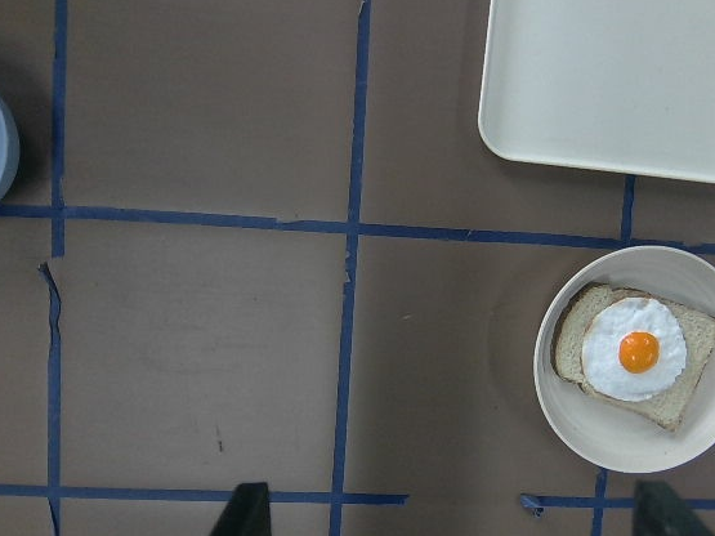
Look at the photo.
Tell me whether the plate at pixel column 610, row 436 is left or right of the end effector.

right

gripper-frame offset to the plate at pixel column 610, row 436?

right 176 mm, down 120 mm, forward 365 mm

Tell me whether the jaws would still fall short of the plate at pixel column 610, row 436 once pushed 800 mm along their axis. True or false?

false

